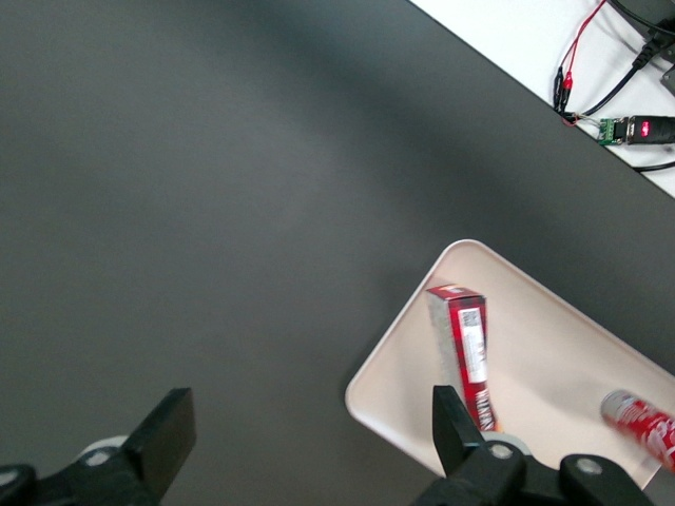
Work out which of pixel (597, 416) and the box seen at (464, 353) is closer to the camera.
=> The box seen at (464, 353).
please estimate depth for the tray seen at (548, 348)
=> About 50.8 cm.
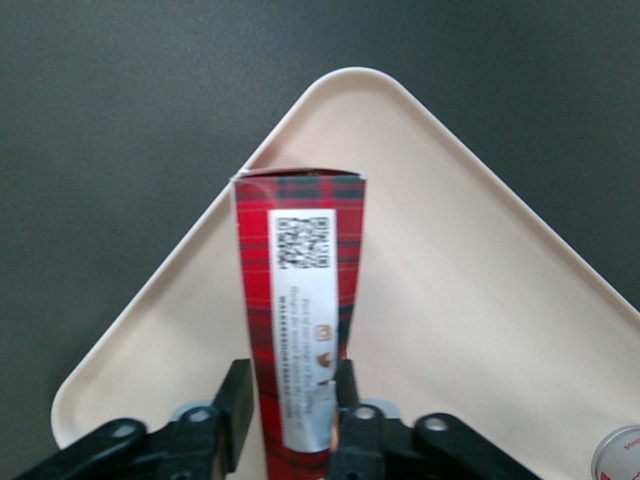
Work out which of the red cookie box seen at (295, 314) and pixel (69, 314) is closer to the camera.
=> The red cookie box seen at (295, 314).
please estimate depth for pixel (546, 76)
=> About 22.9 cm.
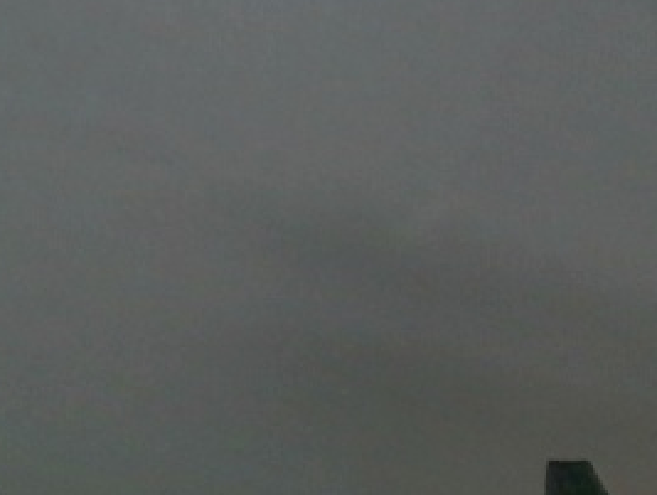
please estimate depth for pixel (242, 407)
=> About 71.4 cm.
